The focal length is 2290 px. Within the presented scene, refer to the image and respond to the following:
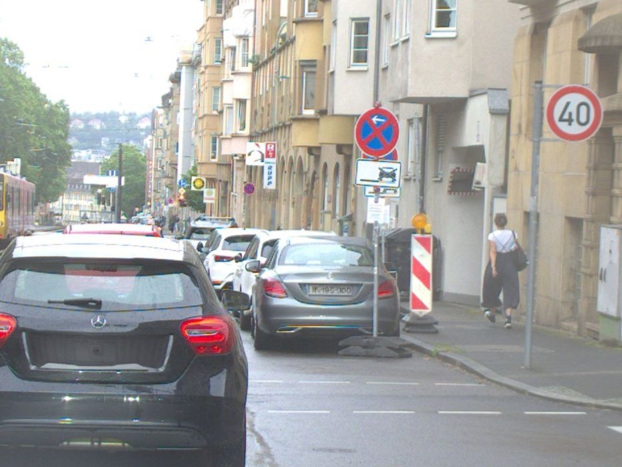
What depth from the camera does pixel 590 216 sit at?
33172 mm

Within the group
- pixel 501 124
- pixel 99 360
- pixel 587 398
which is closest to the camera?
pixel 99 360

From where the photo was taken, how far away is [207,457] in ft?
42.2

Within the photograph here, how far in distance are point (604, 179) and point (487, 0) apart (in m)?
12.0

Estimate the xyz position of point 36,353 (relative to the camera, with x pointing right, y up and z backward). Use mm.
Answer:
(-1523, -662, -12652)

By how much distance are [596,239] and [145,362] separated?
21.1 metres

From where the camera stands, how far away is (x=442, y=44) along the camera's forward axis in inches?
1730

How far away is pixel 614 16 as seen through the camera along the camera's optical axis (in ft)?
108

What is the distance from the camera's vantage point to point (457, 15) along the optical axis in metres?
43.9

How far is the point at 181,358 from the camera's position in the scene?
41.4 ft

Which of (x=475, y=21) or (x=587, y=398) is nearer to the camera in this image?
(x=587, y=398)

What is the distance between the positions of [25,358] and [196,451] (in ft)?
3.57

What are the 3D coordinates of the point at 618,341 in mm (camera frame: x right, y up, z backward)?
(3774, -1320, -28419)

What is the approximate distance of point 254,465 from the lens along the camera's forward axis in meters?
12.8

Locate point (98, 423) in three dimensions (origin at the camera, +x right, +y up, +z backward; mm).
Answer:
(-1175, -1045, -12623)

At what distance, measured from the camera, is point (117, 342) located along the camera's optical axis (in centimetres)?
1266

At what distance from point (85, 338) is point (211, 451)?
964mm

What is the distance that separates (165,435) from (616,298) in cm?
1856

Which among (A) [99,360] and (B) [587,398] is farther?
(B) [587,398]

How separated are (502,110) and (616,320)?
460 inches

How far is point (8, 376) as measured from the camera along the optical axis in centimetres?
1264

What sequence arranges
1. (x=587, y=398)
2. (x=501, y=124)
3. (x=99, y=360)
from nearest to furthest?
(x=99, y=360)
(x=587, y=398)
(x=501, y=124)
